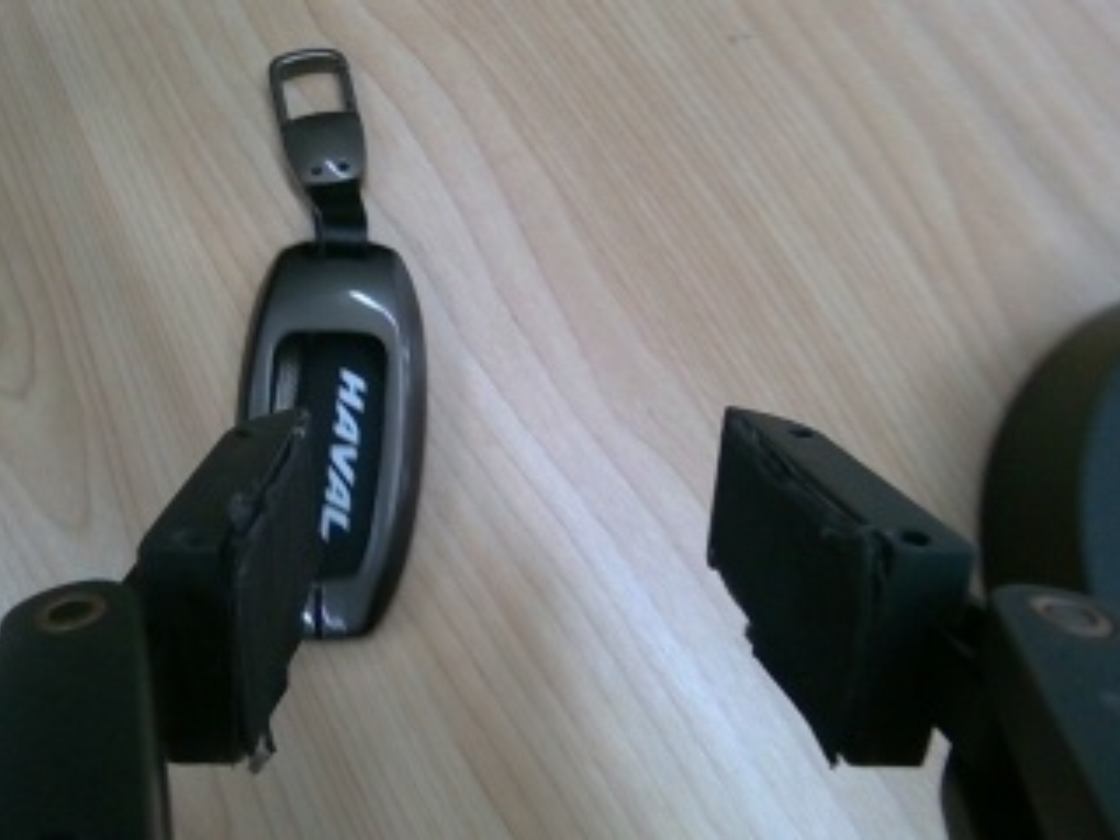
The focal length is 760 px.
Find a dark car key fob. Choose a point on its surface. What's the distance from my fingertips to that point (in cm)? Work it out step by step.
Where the fingertips would meet: pixel (510, 463), depth ≈ 11.2 cm
Dark car key fob: pixel (334, 351), depth ≈ 16.9 cm
Forward = object depth − fingertip depth = 16.9 − 11.2 = 5.7 cm
Right of the fingertips ≈ -3.5 cm
Down from the fingertips ≈ -2.1 cm
Straight-line distance = √(forward² + right² + down²) = √(5.7² + (-3.5)² + (-2.1)²) = 7.0 cm
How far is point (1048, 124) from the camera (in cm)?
20.3
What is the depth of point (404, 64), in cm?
20.4
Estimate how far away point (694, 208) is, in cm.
19.5
